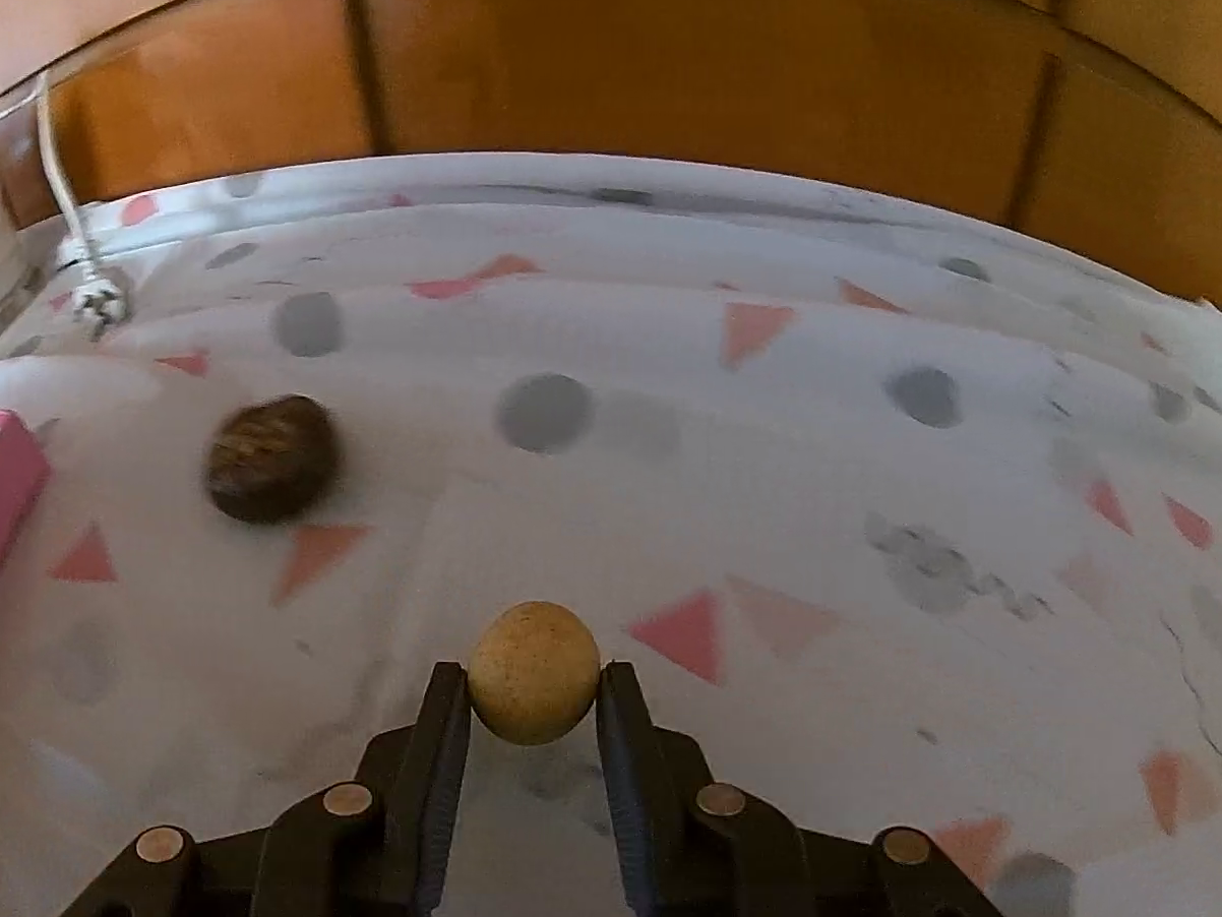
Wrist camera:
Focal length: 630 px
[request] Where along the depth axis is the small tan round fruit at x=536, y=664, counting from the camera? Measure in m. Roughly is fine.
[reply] 0.11 m
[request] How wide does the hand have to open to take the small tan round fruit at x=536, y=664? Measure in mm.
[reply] 24 mm
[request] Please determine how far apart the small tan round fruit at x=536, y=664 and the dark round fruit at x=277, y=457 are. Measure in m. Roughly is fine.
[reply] 0.10 m
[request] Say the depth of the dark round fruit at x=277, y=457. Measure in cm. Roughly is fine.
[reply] 17 cm
